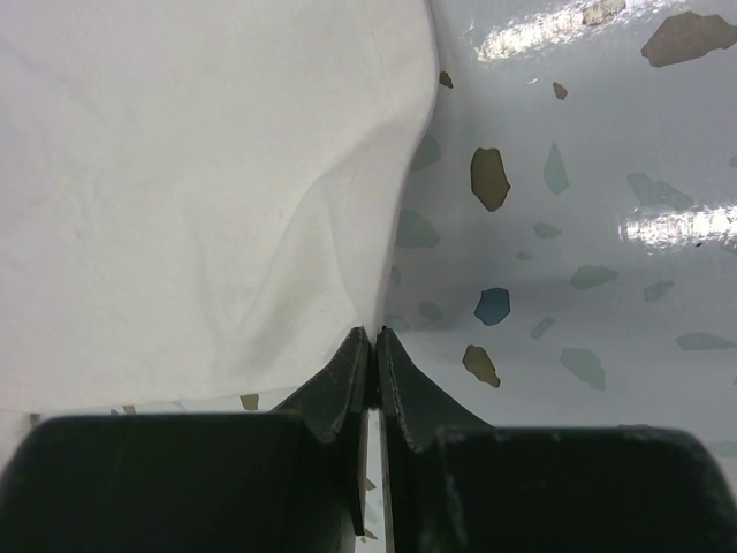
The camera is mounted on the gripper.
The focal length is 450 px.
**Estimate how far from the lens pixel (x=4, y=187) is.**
10.0 inches

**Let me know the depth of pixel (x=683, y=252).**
5.2 inches

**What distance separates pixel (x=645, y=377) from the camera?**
5.9 inches

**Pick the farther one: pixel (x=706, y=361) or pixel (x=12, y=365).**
pixel (x=12, y=365)

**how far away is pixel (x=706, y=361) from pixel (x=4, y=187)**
13.6 inches

